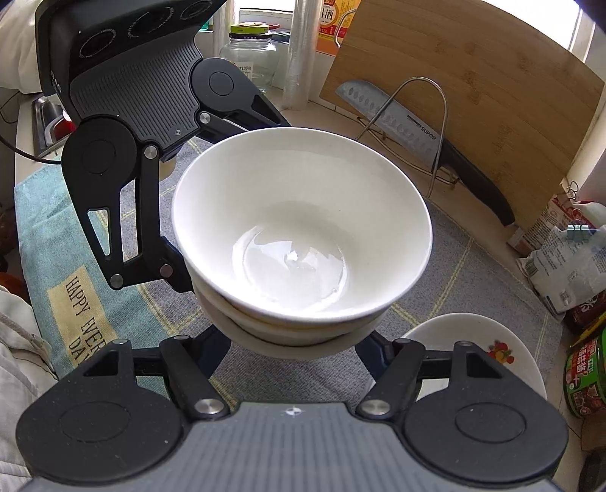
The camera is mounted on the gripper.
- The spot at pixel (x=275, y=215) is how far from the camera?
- Approximately 14.8 centimeters.
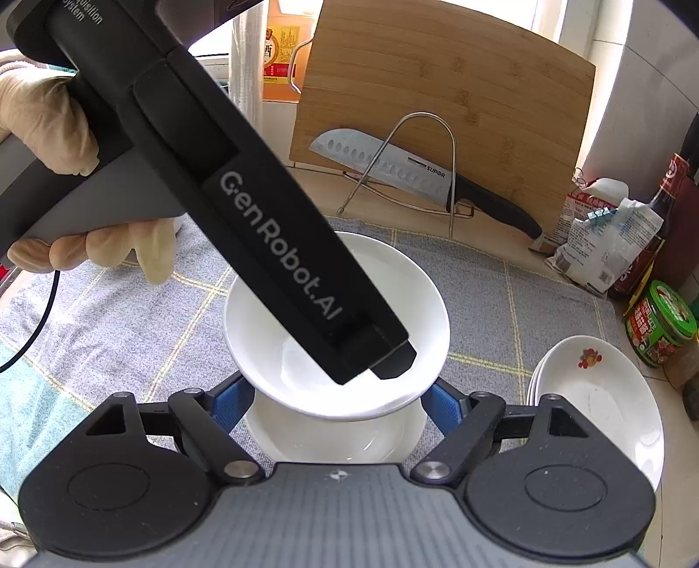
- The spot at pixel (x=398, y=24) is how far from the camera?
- Approximately 27.2 centimeters.
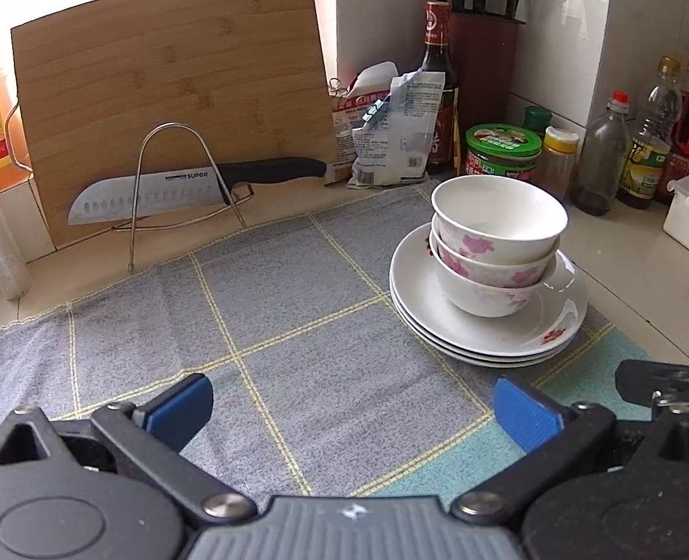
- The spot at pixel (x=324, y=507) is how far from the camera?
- Approximately 5.8 centimeters.
